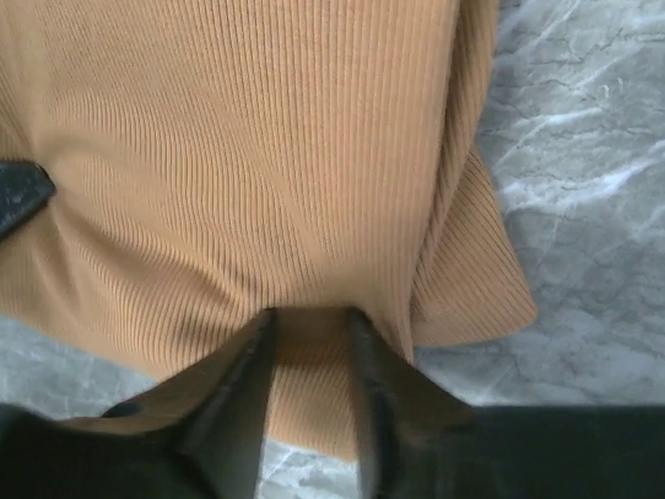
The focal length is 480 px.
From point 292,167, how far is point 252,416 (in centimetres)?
6.3

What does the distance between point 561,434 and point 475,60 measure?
10.0cm

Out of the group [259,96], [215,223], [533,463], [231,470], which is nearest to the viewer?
[533,463]

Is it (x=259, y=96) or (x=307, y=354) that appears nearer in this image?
(x=259, y=96)

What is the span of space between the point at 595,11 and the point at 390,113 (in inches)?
1.92

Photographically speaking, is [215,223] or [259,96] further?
[215,223]

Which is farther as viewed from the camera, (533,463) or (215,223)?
(215,223)

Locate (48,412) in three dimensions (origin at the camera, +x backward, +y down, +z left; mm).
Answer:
(-265, 92, 160)

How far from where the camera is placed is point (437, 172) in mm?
122

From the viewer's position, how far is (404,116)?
114 millimetres

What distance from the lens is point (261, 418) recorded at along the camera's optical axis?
115 mm

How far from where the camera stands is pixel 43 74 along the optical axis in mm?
152

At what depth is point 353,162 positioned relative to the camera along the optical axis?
4.77 inches

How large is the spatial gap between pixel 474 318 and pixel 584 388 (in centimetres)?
3.8

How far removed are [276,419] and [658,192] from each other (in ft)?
0.422

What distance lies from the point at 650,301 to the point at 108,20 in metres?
0.163

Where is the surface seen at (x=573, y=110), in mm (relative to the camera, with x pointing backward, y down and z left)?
(-114, -33, -57)

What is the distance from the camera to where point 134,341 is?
0.164m

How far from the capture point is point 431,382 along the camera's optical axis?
0.292 feet

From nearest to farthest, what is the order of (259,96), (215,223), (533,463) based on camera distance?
1. (533,463)
2. (259,96)
3. (215,223)

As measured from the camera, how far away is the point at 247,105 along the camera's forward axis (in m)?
0.126

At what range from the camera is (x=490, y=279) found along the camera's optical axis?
0.129 metres

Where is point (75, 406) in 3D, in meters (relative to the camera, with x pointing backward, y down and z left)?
(-0.251, 0.083, 0.137)
